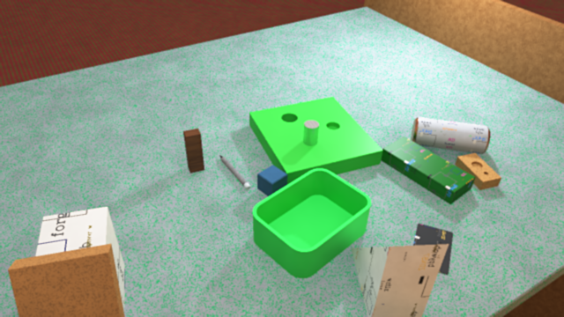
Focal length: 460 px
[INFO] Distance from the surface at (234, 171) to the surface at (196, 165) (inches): 3 inches
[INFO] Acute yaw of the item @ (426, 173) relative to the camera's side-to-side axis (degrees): 50°
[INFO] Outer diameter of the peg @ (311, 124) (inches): 1 inch
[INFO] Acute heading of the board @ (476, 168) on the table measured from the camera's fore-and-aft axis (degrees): 19°
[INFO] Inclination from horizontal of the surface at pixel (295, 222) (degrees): 0°
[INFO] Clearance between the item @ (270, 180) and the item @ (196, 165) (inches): 4 inches
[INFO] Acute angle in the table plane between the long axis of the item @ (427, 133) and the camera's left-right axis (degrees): 12°
